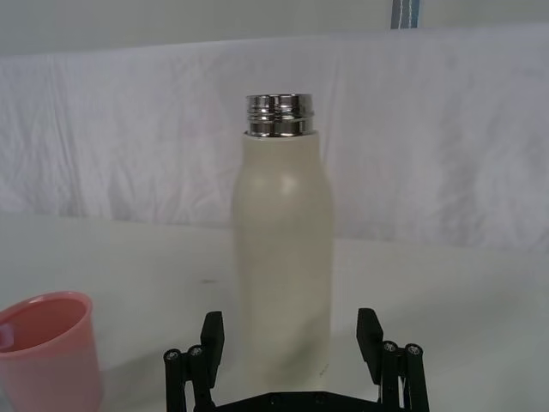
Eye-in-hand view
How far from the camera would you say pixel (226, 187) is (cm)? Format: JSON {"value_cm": 62.8}
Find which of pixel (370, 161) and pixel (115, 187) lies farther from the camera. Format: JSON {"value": "pixel (115, 187)"}
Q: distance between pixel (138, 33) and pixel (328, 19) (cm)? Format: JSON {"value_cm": 40.3}
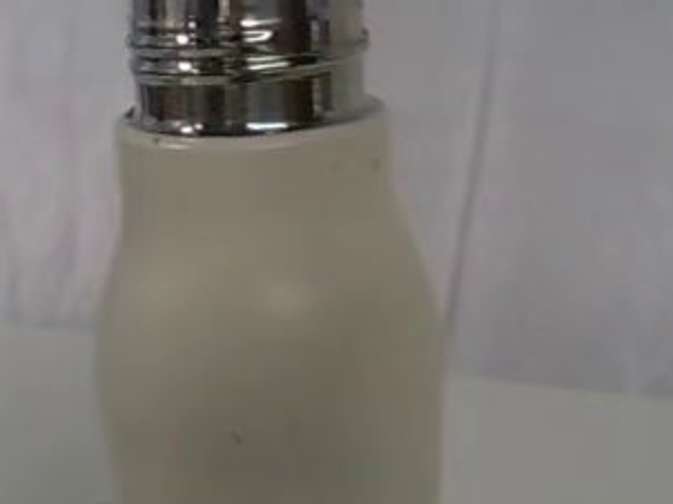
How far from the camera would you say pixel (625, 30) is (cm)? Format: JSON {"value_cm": 47.0}
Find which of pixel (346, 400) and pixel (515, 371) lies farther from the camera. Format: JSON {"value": "pixel (515, 371)"}
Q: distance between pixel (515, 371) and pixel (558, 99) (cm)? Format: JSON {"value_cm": 16.6}
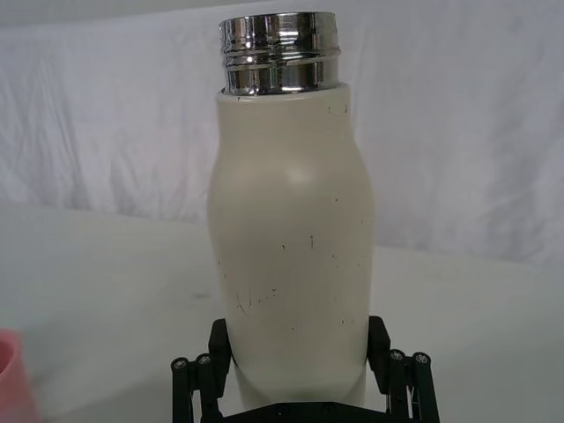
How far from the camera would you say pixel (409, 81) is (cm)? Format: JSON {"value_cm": 43.2}
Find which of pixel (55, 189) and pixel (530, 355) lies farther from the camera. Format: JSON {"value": "pixel (55, 189)"}
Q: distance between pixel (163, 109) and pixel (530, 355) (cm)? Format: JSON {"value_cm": 56.2}
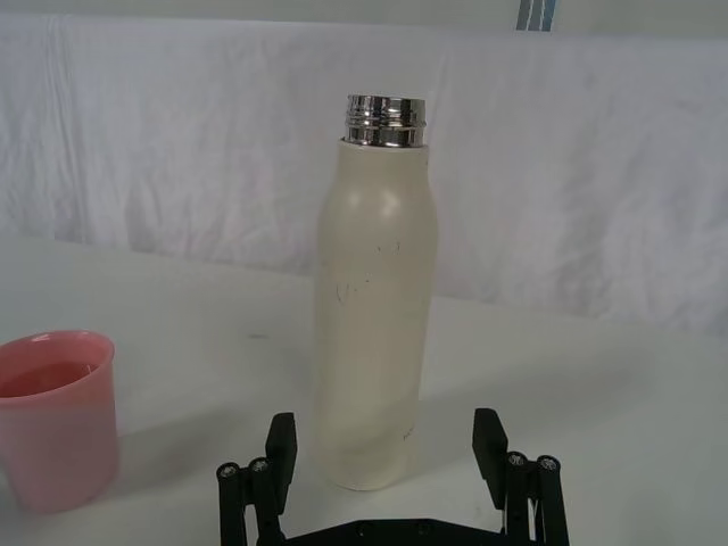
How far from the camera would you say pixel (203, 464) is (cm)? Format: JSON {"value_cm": 28.7}
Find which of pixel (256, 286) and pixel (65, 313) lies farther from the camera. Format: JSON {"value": "pixel (256, 286)"}
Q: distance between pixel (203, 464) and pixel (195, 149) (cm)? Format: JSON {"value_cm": 47.3}
